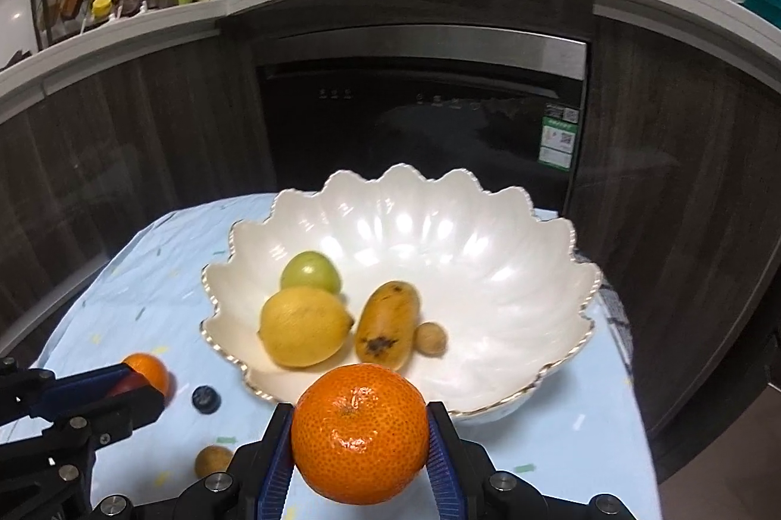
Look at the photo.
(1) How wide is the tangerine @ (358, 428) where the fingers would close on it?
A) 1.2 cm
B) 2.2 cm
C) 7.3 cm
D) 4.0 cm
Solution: D)
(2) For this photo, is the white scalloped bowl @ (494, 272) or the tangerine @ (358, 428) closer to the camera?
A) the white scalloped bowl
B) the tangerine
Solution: B)
